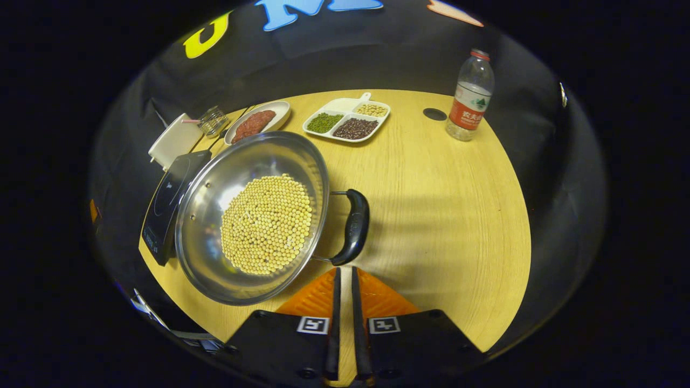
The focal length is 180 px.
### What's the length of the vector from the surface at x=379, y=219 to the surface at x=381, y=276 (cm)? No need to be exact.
8 centimeters

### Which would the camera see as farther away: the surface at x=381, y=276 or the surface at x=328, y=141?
the surface at x=328, y=141

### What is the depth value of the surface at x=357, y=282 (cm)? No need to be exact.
11 centimeters

